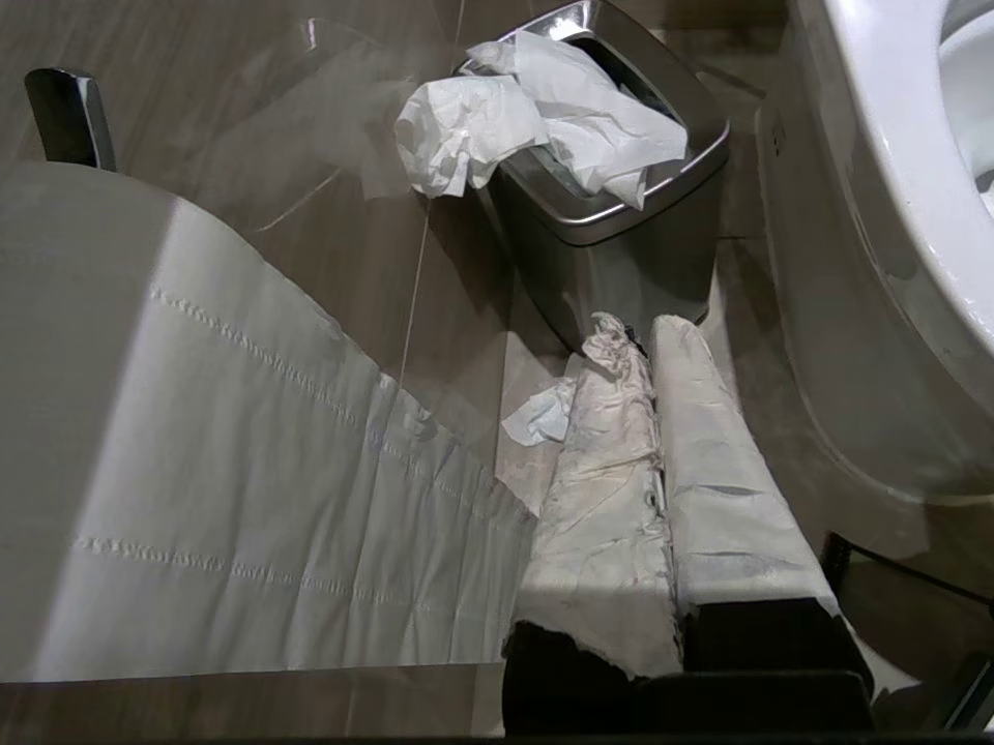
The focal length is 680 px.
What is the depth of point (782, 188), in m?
0.74
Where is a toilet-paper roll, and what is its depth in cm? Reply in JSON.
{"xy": [125, 415], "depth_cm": 12.3}
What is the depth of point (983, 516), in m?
0.65
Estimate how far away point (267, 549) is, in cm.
16.2
